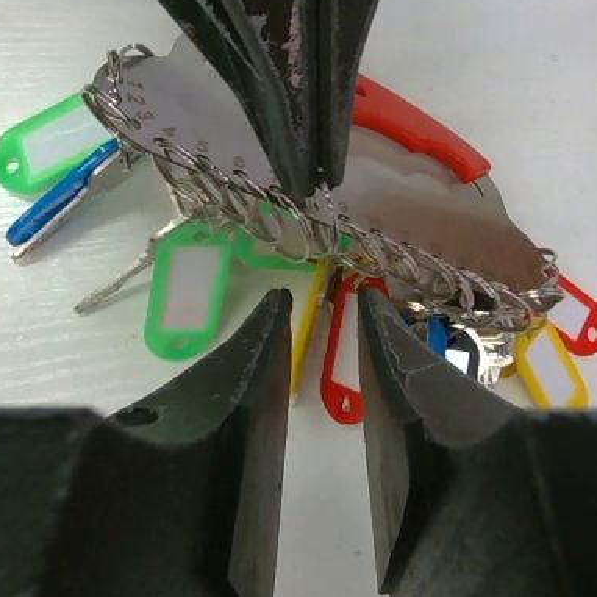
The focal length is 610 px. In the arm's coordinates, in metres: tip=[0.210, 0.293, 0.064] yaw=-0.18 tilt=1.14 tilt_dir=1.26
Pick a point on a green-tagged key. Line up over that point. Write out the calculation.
Green-tagged key: pixel (39, 149)
Where the gripper would land: (277, 318)
Offset right in the picture ≈ -0.079 m
Offset up in the picture ≈ 0.052 m
Picture right, in the arm's axes = (cos(yaw), sin(yaw)) = (cos(-0.18), sin(-0.18)) = (0.984, -0.179)
Picture up, in the arm's axes = (-sin(yaw), cos(yaw)) = (0.179, 0.984)
Move = offset right × picture right + offset up × picture up = -0.079 × (0.984, -0.179) + 0.052 × (0.179, 0.984) = (-0.068, 0.065) m
New position = tip + move = (0.210, 0.293) + (-0.068, 0.065) = (0.142, 0.358) m
Length of the move = √((-0.068)² + 0.065²) = 0.094 m
Lined up already (within 0.02 m)? 0.094 ≥ 0.02, so no
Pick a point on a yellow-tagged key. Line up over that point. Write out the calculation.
Yellow-tagged key: pixel (543, 361)
Where the gripper would land: (277, 318)
Offset right in the picture ≈ 0.100 m
Offset up in the picture ≈ -0.013 m
Picture right, in the arm's axes = (cos(yaw), sin(yaw)) = (cos(-0.18), sin(-0.18)) = (0.984, -0.179)
Picture up, in the arm's axes = (-sin(yaw), cos(yaw)) = (0.179, 0.984)
Move = offset right × picture right + offset up × picture up = 0.100 × (0.984, -0.179) + (-0.013) × (0.179, 0.984) = (0.096, -0.031) m
New position = tip + move = (0.210, 0.293) + (0.096, -0.031) = (0.306, 0.262) m
Length of the move = √(0.096² + (-0.031)²) = 0.101 m
Lined up already (within 0.02 m)? 0.101 ≥ 0.02, so no
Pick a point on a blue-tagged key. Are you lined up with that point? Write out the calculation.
Blue-tagged key: pixel (102, 169)
Where the gripper would land: (277, 318)
Offset right in the picture ≈ -0.058 m
Offset up in the picture ≈ 0.044 m
Picture right, in the arm's axes = (cos(yaw), sin(yaw)) = (cos(-0.18), sin(-0.18)) = (0.984, -0.179)
Picture up, in the arm's axes = (-sin(yaw), cos(yaw)) = (0.179, 0.984)
Move = offset right × picture right + offset up × picture up = -0.058 × (0.984, -0.179) + 0.044 × (0.179, 0.984) = (-0.049, 0.054) m
New position = tip + move = (0.210, 0.293) + (-0.049, 0.054) = (0.161, 0.347) m
Length of the move = √((-0.049)² + 0.054²) = 0.073 m
Lined up (within 0.02 m)? 0.073 ≥ 0.02, so no
